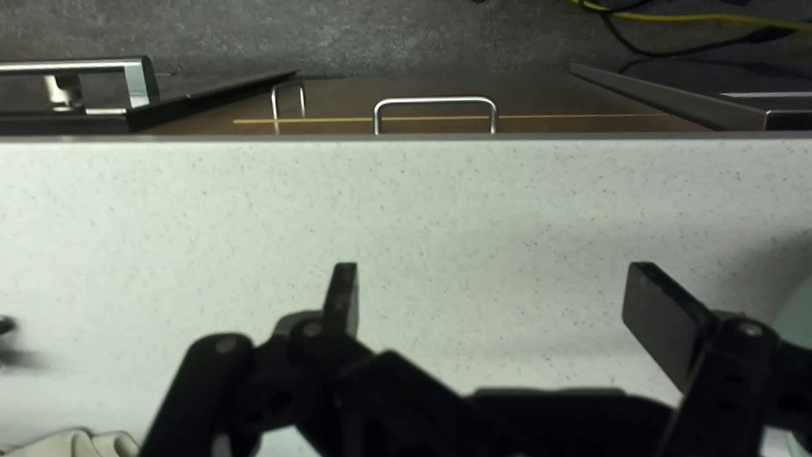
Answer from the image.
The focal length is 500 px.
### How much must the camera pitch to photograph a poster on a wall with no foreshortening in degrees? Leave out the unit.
67

